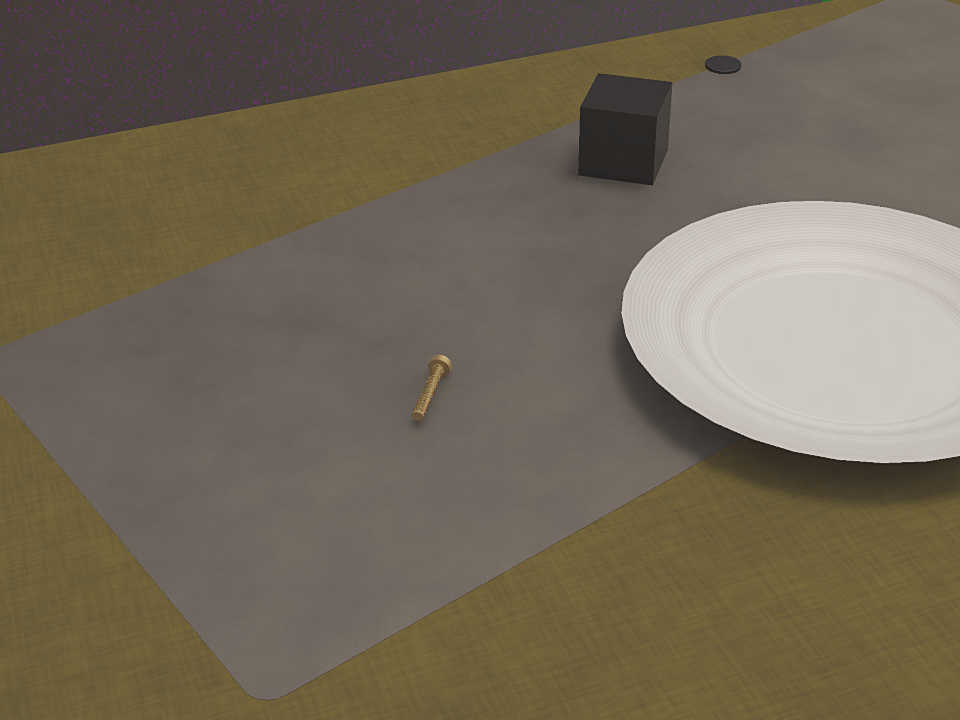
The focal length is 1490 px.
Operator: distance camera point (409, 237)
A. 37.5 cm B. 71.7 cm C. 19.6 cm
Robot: B
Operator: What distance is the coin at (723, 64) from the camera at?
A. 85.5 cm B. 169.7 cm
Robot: A
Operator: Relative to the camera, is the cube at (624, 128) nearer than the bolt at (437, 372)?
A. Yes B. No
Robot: B
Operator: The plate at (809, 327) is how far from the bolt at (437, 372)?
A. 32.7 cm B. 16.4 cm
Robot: B
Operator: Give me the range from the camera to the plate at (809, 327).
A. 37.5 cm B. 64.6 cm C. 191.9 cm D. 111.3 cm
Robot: B
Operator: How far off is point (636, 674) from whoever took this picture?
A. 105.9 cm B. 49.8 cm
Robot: B
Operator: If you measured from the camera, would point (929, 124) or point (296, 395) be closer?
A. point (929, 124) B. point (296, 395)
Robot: B
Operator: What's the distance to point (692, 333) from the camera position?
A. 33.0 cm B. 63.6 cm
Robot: B
